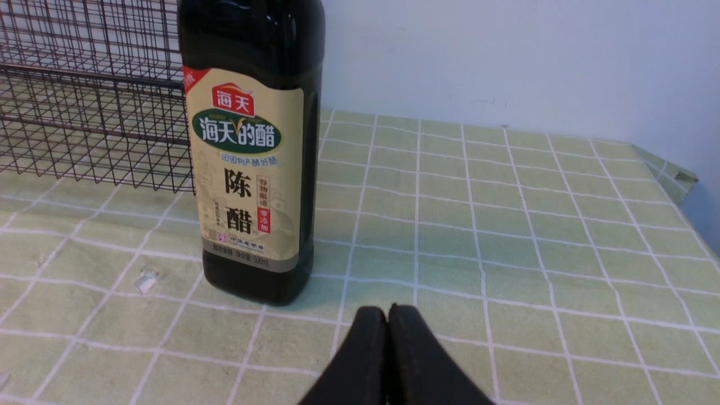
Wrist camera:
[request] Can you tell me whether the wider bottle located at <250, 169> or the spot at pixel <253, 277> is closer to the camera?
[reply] The wider bottle located at <250, 169>.
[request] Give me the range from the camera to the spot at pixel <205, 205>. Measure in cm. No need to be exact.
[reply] 30 centimetres.
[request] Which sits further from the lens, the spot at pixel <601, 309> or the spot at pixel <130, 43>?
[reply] The spot at pixel <130, 43>.
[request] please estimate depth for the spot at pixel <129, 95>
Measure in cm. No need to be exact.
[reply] 56 centimetres.
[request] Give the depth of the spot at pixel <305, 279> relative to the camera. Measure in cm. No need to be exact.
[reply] 35 centimetres.
